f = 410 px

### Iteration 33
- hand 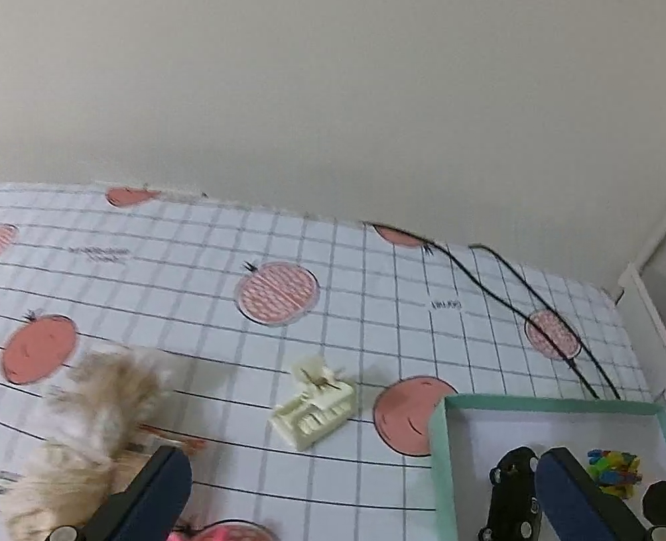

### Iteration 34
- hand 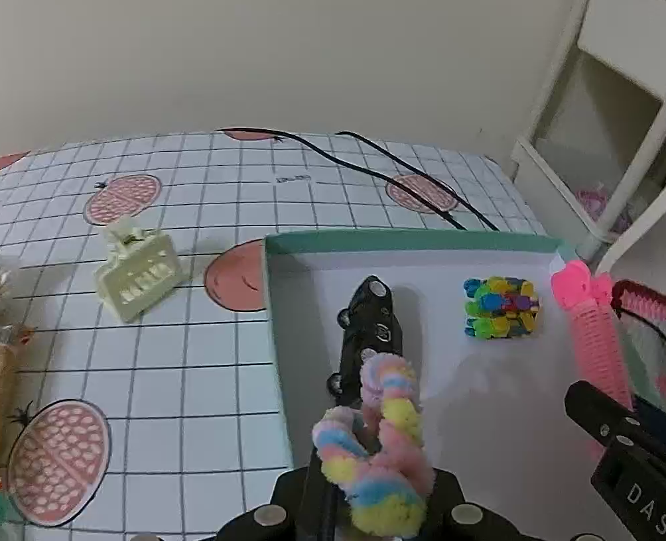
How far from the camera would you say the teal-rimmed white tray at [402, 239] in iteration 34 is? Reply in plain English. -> From the lens, the teal-rimmed white tray at [402, 239] in iteration 34 is about 0.263m away.
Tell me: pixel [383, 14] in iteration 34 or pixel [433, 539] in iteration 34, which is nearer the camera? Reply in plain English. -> Between pixel [383, 14] in iteration 34 and pixel [433, 539] in iteration 34, the one more in the foreground is pixel [433, 539] in iteration 34.
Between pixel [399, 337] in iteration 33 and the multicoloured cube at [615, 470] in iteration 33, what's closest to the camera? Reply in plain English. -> Between pixel [399, 337] in iteration 33 and the multicoloured cube at [615, 470] in iteration 33, the lens is nearest to the multicoloured cube at [615, 470] in iteration 33.
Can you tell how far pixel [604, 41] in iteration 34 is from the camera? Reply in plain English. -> Pixel [604, 41] in iteration 34 lies at roughly 0.330m from the camera.
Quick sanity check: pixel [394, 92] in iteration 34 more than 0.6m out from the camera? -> No.
